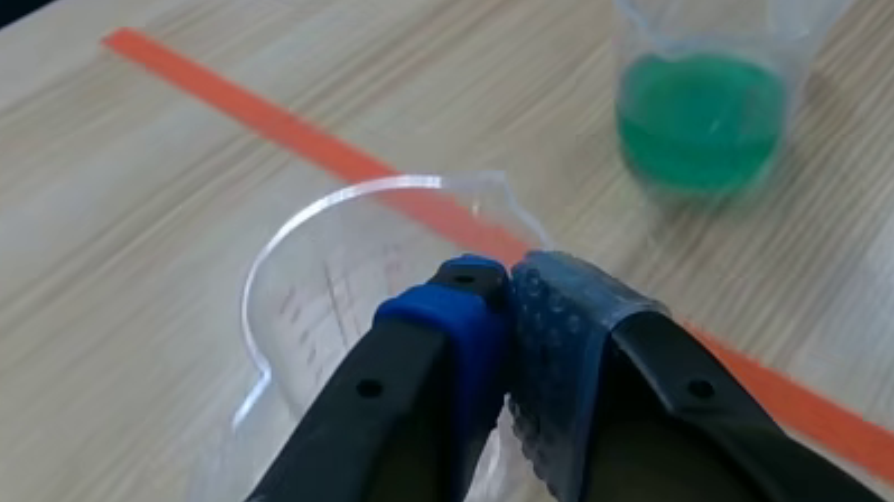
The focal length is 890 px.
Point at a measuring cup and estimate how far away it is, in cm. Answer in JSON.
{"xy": [729, 16], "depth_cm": 38.6}
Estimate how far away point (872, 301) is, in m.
0.346
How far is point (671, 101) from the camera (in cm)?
36.2
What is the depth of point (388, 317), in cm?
9.6
